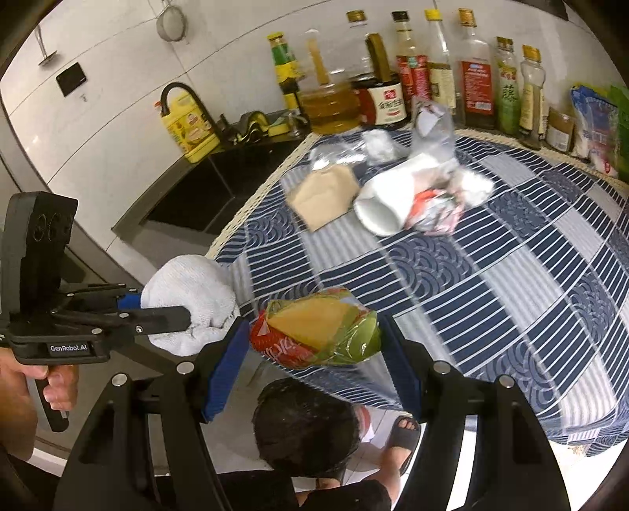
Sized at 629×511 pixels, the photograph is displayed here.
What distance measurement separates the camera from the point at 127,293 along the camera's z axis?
16.0 cm

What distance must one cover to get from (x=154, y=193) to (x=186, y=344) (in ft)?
2.195

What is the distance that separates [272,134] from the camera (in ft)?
1.861

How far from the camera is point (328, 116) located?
0.437 m

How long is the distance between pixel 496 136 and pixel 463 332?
394 millimetres

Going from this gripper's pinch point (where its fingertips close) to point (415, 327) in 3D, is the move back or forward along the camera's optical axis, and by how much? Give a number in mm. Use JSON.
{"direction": "forward", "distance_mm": 54}

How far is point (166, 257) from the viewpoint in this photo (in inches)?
15.24

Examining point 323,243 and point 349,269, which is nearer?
point 349,269

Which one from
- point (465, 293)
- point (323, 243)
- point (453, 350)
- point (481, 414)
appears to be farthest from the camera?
point (323, 243)

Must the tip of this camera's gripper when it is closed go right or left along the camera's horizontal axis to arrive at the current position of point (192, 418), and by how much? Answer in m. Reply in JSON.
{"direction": "left", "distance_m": 0.035}

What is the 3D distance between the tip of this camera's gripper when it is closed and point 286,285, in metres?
0.128

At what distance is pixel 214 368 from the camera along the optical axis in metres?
0.075

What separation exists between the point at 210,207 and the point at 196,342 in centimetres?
70.1

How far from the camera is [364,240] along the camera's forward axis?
26.0cm

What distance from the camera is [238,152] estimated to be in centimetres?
62.1

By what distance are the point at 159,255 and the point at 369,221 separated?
1.284ft

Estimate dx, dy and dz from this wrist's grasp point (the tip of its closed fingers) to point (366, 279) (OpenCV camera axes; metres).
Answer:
(0.052, -0.019, 0.099)

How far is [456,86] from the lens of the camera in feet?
1.003

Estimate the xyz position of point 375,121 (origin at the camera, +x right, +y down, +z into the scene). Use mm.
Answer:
(123, -268, 397)

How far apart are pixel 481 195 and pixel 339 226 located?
0.173 m

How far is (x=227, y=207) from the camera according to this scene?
2.584 ft

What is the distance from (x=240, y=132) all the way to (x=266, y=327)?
2.235 feet

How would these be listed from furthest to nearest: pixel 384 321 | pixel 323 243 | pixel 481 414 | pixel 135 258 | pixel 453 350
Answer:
pixel 135 258 > pixel 323 243 > pixel 453 350 > pixel 384 321 > pixel 481 414

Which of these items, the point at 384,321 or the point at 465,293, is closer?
the point at 384,321

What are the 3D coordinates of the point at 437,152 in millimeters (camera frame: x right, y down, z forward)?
(150, -129, 238)

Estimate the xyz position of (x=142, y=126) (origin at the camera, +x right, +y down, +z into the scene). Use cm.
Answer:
(-52.6, -42.0, 52.9)
